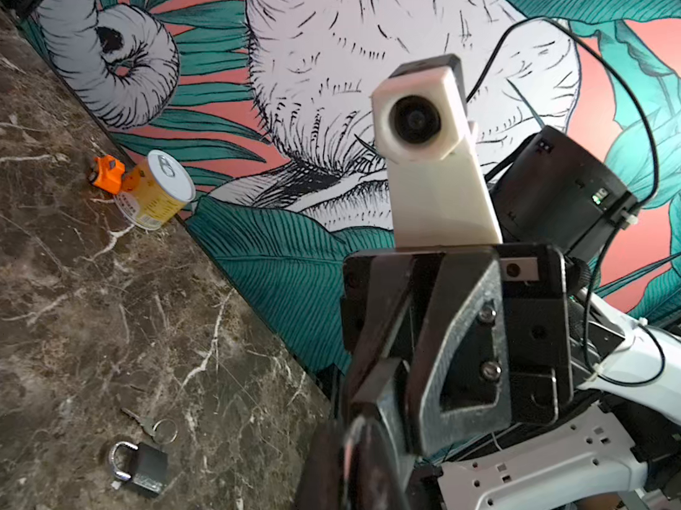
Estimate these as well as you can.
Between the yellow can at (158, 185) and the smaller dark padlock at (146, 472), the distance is 11 in.
